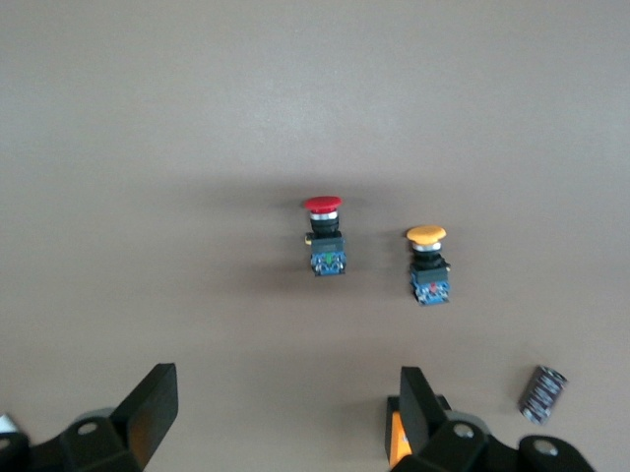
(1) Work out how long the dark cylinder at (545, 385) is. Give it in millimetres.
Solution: ~65 mm
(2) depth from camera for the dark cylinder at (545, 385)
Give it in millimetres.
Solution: ~437 mm
